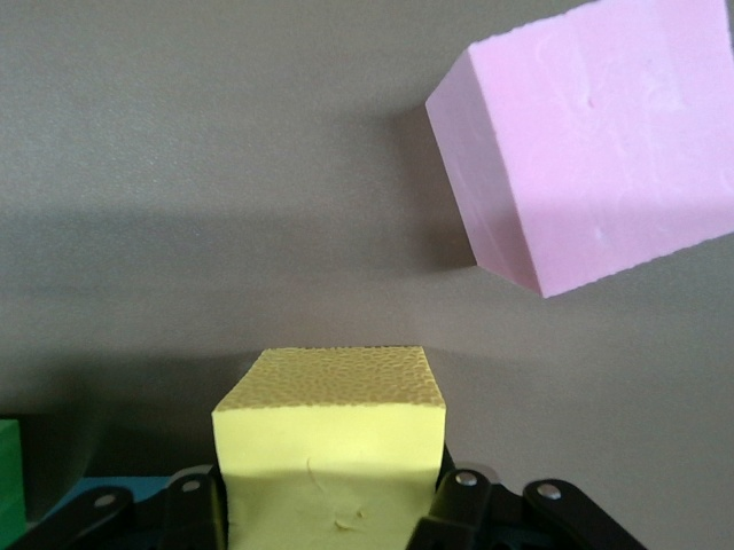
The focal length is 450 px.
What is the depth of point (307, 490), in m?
0.112
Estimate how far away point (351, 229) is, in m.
0.164
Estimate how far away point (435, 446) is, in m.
0.112
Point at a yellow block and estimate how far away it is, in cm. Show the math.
Pixel: (329, 434)
Opposite edges: (217, 448), (442, 448)
Apparent span = 442 - 217 = 225 px
Real span ≈ 5.6 cm
Distance from the camera = focal length * real span / apparent span = 450 * 5.6 / 225 = 11.2 cm
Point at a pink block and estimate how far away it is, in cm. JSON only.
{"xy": [582, 123], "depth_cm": 10.4}
